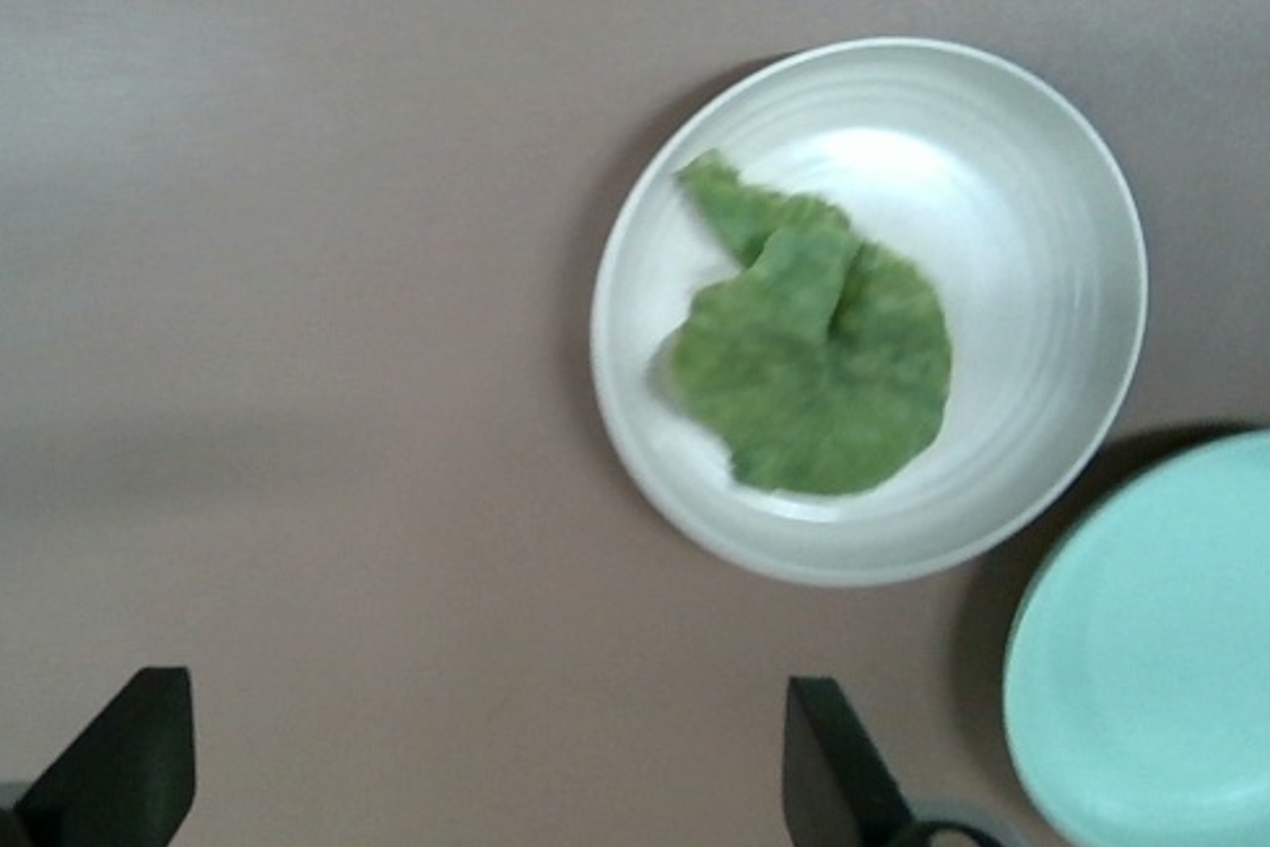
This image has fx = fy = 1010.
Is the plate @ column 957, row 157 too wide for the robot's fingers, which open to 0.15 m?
Yes.
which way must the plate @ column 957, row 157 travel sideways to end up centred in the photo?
Left.
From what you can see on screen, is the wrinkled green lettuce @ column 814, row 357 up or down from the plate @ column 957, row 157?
Down.
